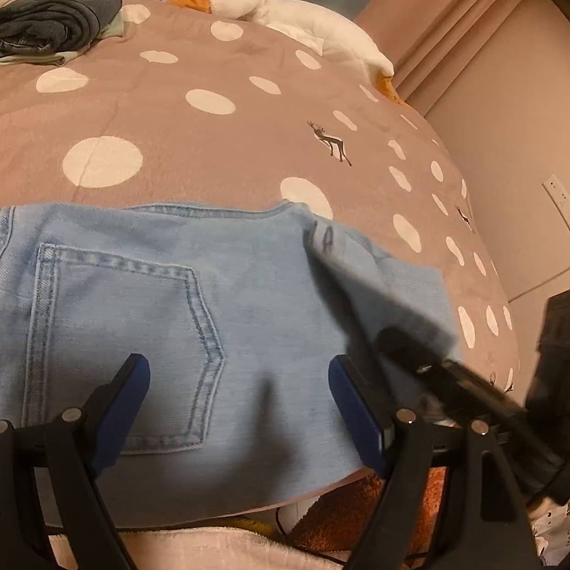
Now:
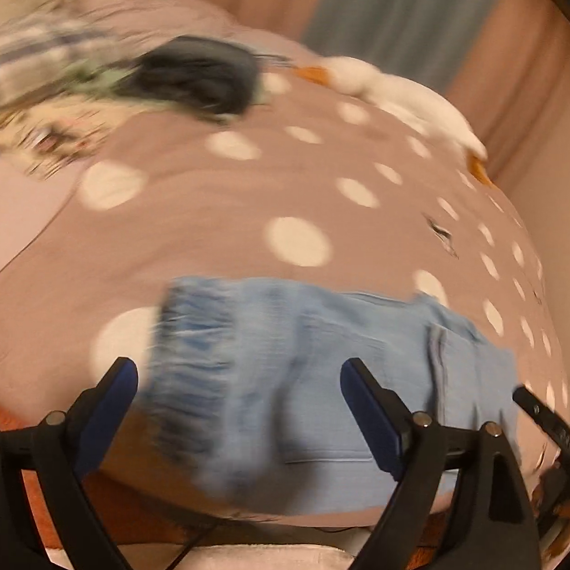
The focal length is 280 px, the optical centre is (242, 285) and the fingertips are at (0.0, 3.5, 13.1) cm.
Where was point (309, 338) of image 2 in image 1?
[46, 277]
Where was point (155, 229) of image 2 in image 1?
out of view
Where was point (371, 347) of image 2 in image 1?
[170, 279]
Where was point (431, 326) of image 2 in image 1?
[300, 239]
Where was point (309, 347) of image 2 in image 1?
[46, 289]
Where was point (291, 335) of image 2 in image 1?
[13, 276]
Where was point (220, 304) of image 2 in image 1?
out of view
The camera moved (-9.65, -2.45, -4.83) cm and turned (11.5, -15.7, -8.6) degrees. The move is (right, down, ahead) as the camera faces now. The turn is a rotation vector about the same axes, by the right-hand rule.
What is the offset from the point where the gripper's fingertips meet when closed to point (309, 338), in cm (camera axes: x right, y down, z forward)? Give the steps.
In image 1: (46, 277)
Lens distortion: too large to triangulate
Depth by eye ~ 17.0 cm
Right of the camera ~ 4.2 cm
Down from the camera ~ 3.3 cm
From the fingertips = (right, down, depth) - fingertips = (4.2, 3.3, 17.0) - (0.0, 3.5, 13.1) = (4.2, -0.2, 3.9) cm
Between the fingers? no
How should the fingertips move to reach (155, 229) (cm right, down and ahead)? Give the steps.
In image 1: out of view, so can't triangulate
Depth by eye ~ 22.5 cm
Right of the camera ~ -7.4 cm
Down from the camera ~ -4.7 cm
From the fingertips = (right, down, depth) - fingertips = (-7.4, -4.7, 22.5) - (0.0, 3.5, 13.1) = (-7.4, -8.2, 9.4) cm
Between the fingers? no
